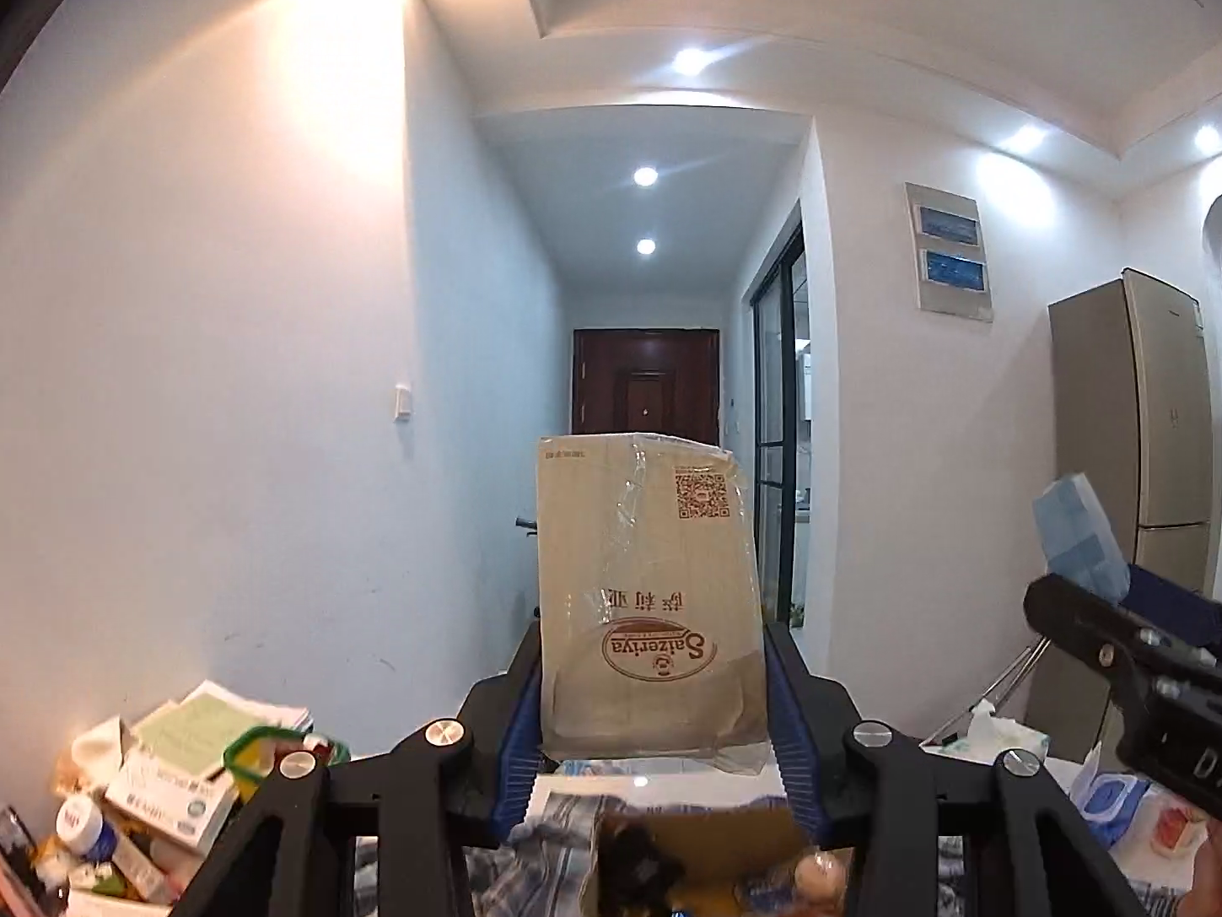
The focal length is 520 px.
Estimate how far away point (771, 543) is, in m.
2.82
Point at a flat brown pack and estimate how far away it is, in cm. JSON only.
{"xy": [647, 597], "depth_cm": 10.6}
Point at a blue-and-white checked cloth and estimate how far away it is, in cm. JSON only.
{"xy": [533, 901], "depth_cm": 34.1}
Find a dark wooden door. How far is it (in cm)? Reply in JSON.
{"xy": [647, 386], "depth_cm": 418.7}
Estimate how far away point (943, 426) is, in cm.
153.0
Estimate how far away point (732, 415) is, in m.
3.77
